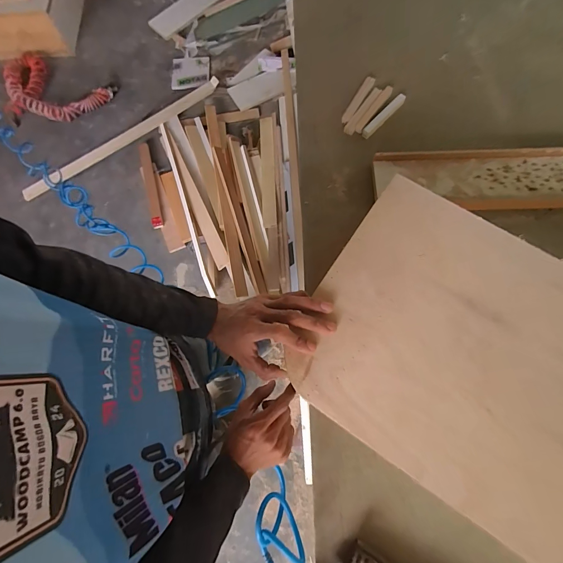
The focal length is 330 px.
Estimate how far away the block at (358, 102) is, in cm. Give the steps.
Edges: (373, 77), (342, 123)
Actual size ≈ 11.6 cm
Size in pixels = √((373 - 342)² + (123 - 77)²) = 55 px
Distance = focal length × actual size / size in pixels = 330 × 11.6 / 55 = 69.6 cm
